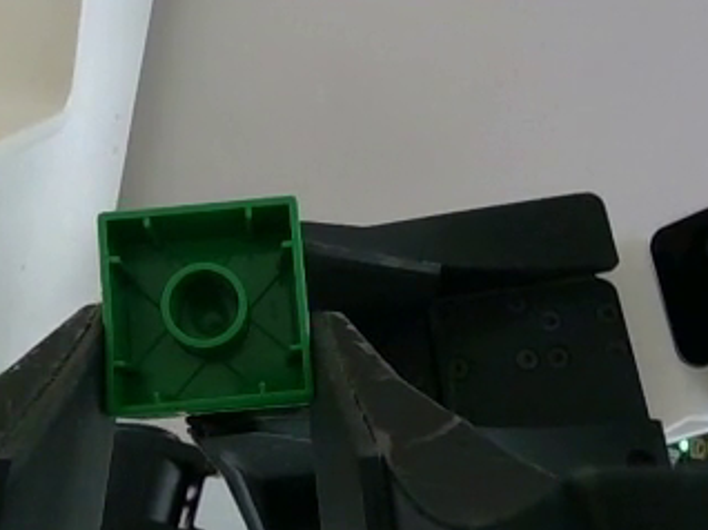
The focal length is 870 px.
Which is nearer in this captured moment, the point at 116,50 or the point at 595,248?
the point at 595,248

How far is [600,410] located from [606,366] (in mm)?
12

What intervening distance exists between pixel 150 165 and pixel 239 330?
705 mm

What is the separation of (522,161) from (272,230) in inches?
27.01

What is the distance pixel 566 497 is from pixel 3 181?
19.41 inches

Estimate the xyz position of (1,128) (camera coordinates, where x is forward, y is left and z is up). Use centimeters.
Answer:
(25.2, 10.7, 4.1)

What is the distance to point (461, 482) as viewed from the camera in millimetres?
77

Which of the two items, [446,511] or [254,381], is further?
[254,381]

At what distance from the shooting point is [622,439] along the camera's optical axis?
0.716ft

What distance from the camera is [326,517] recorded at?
0.12 metres

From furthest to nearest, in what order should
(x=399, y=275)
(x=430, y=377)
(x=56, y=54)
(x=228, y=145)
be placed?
1. (x=228, y=145)
2. (x=56, y=54)
3. (x=430, y=377)
4. (x=399, y=275)

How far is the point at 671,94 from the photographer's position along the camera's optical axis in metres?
0.79

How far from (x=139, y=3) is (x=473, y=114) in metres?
0.31

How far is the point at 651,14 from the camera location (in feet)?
2.55

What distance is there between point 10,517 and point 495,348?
0.17 m

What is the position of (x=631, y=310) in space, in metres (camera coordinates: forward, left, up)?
(0.252, -0.076, -0.012)

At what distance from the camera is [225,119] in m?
0.80

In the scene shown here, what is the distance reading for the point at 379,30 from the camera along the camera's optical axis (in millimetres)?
781

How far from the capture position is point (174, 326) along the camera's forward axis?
136 mm

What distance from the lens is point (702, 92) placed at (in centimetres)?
79.3

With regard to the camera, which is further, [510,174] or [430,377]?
[510,174]

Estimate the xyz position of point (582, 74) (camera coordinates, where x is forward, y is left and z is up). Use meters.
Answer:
(0.789, -0.200, 0.169)

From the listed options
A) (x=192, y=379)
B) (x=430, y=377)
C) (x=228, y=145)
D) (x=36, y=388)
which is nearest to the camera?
(x=36, y=388)
